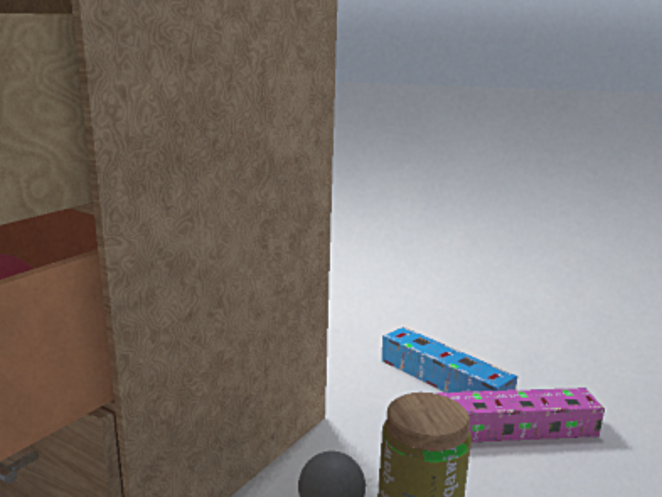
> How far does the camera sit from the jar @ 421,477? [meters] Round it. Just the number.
0.52
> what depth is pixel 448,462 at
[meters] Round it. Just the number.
0.52
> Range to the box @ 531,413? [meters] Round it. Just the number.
0.73
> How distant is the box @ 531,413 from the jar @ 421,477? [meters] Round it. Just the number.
0.26
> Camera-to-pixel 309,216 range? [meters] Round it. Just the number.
0.66
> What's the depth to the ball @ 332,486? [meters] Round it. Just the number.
0.58
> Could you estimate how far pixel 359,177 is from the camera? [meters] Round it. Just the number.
1.98
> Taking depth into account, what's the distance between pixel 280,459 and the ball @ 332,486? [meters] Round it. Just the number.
0.13
